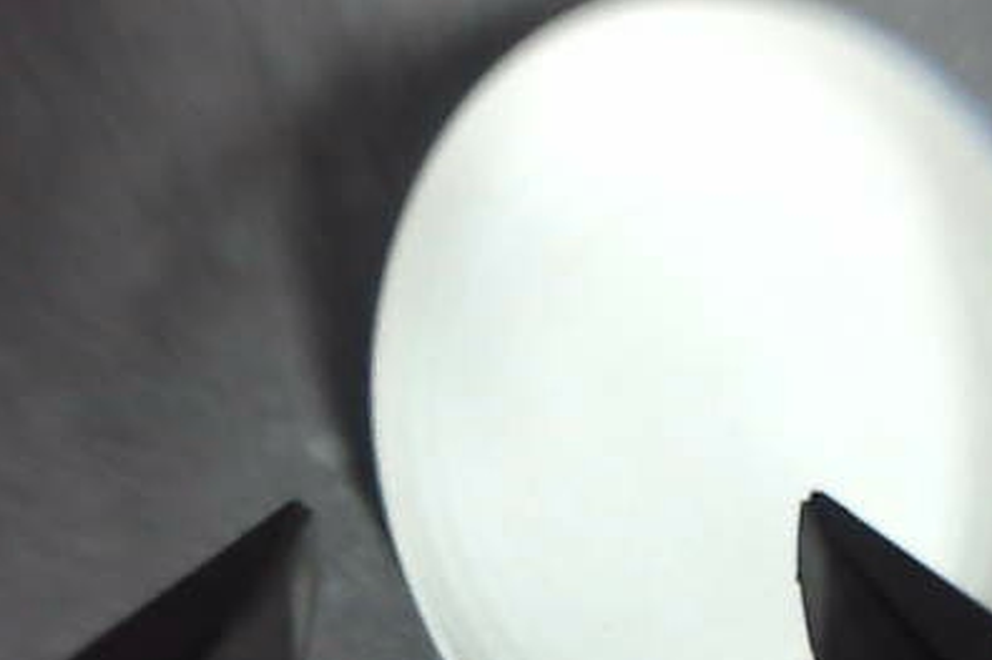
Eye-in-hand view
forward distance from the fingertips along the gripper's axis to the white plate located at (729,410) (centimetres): 15.9
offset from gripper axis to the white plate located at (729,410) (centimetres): 4.3 right / 7.0 down
